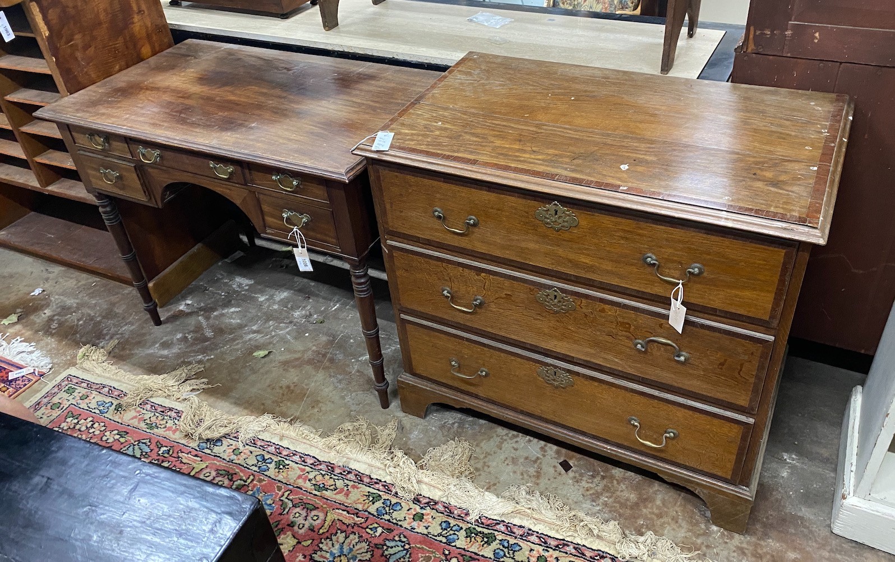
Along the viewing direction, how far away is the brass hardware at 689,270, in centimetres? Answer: 181.9 centimetres
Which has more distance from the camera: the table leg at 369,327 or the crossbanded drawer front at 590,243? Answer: The table leg
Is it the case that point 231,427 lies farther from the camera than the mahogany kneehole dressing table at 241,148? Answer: Yes
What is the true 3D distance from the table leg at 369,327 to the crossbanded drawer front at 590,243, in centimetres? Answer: 72.5 centimetres
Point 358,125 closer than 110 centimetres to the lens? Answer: No
